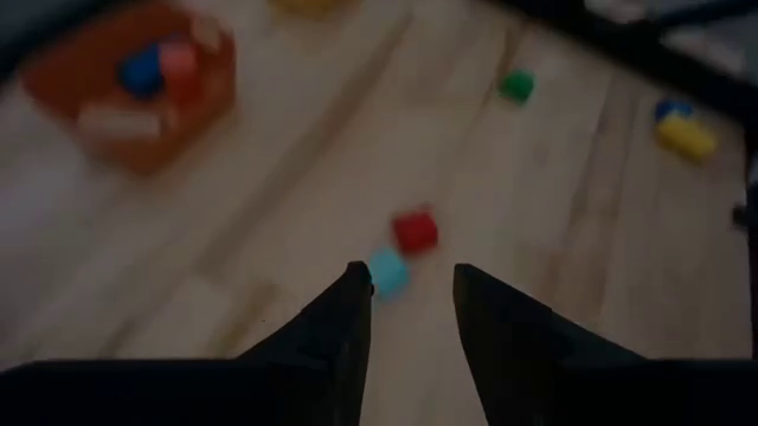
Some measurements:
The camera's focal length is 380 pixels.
Which of the green round block seen at (x=516, y=83) or the red block seen at (x=415, y=226) leaves more empty space between itself and the bottom of the image?
The green round block.

If you pull the green round block seen at (x=516, y=83) toward the centre of the photo, on which side of it are you, right or left?
Left.

